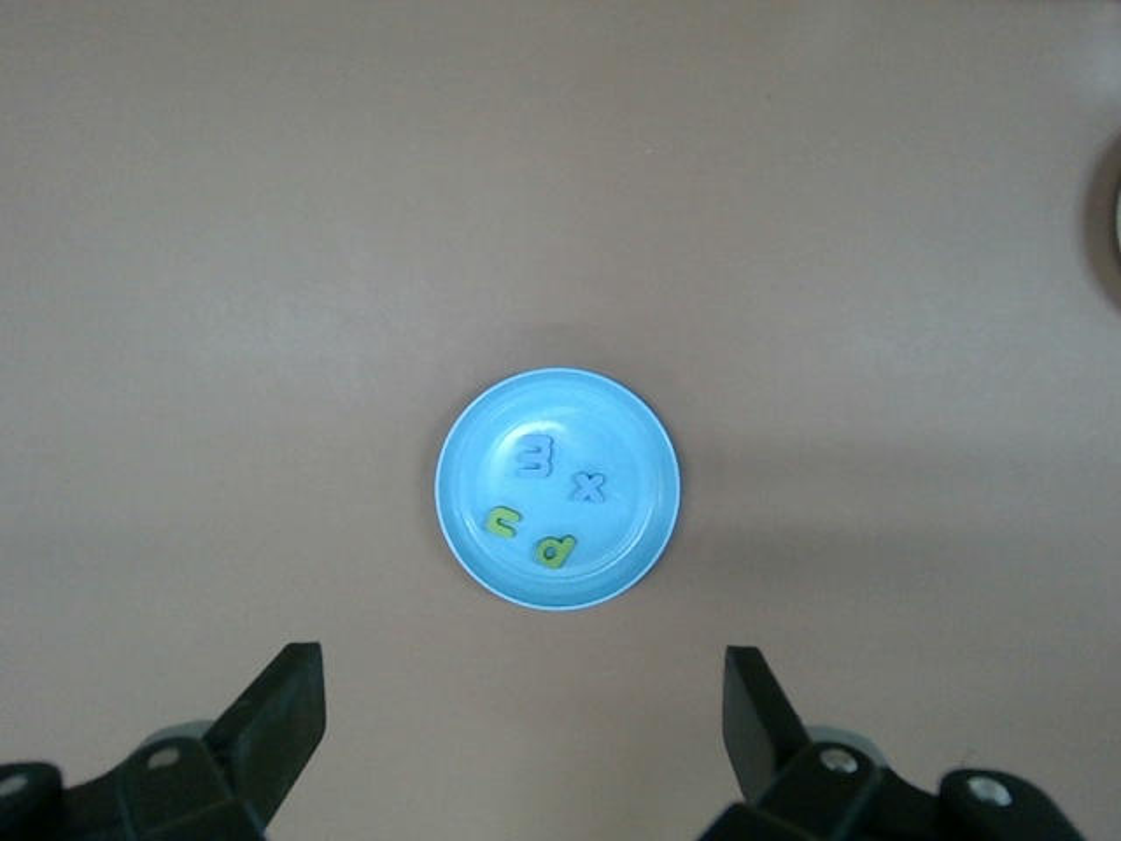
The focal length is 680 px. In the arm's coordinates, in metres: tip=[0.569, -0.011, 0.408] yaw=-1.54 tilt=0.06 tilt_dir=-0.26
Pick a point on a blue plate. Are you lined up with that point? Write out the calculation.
Blue plate: pixel (557, 480)
Where the gripper would land: (546, 489)
Error right in the image ~ 0.009 m
Error up in the image ~ 0.007 m
Image right, in the arm's axes = (cos(yaw), sin(yaw)) = (cos(-1.54), sin(-1.54)) = (0.031, -1.000)
Image up, in the arm's axes = (-sin(yaw), cos(yaw)) = (1.000, 0.031)
Move = error right * image right + error up * image up = 0.009 * (0.031, -1.000) + 0.007 * (1.000, 0.031) = (0.007, -0.009) m
Target = tip + move = (0.569, -0.011) + (0.007, -0.009) = (0.576, -0.020) m
Distance to move = sqrt(0.007**2 + (-0.009)**2) = 0.011 m
Lined up (within 0.02 m)? 0.011 < 0.02, so yes
